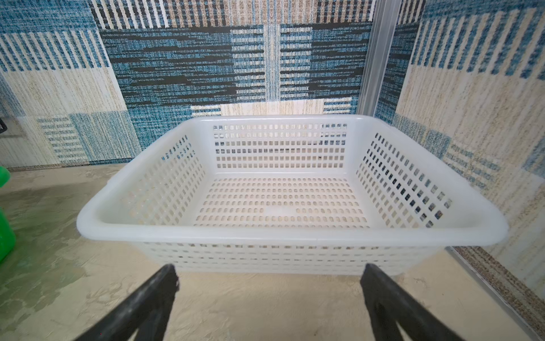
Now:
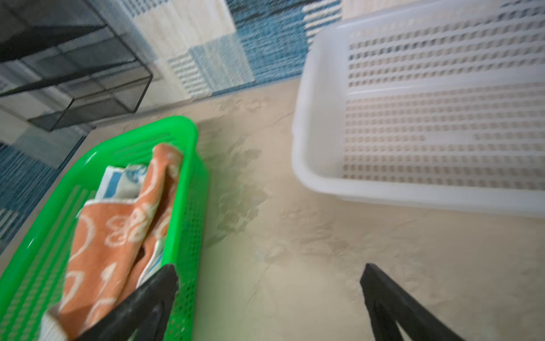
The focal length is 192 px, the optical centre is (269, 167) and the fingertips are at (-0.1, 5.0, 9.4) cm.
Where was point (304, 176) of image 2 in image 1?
[86, 223]
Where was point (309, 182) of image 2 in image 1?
[87, 229]
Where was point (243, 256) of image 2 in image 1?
out of view
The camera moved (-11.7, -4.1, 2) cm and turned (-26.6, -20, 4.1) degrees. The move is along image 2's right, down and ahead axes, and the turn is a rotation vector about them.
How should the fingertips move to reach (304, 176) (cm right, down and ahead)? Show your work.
Match in image 1: (86, 223)
Lens distortion: small
Without the rotation = (86, 223) rotated by (26.6, 20, -4.1) degrees = (189, 137)
Shift in x = 189 - 304 = -115 px
Pixels from centre = 189 - 269 = -80 px
Depth = (focal length * move right - pixels from centre * move ahead) / shift = (192 * (-11.7) - (-80) * 2) / (-115) = (-2246.4 - (-160)) / (-115) = -2086.4 / (-115) = 18.1 cm
Right of the camera ≈ 3.3 cm
Down from the camera ≈ 0.7 cm
Offset = (right, down, depth) - fingertips = (3.3, 0.7, 18.1) - (-0.1, 5.0, 9.4) = (3.4, -4.3, 8.7) cm
Would closing now pinch that exact spot? no
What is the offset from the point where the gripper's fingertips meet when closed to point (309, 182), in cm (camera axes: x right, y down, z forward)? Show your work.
Match in image 1: (87, 229)
Lens distortion: small
Without the rotation = (87, 229) rotated by (26.6, 20, -4.1) degrees = (191, 142)
Shift in x = 191 - 309 = -118 px
Pixels from centre = 191 - 269 = -78 px
Depth = (focal length * move right - pixels from centre * move ahead) / shift = (192 * (-11.7) - (-78) * 2) / (-118) = (-2246.4 - (-156)) / (-118) = -2090.4 / (-118) = 17.7 cm
Right of the camera = (x - centre x) * depth / focal length = (309 - 269) * 17.7 / 192 = 3.7 cm
Down from the camera = (y - centre y) * depth / focal length = (182 - 167) * 17.7 / 192 = 1.4 cm
Offset = (right, down, depth) - fingertips = (3.7, 1.4, 17.7) - (-0.1, 5.0, 9.4) = (3.8, -3.6, 8.3) cm
Would closing now pinch that exact spot? no
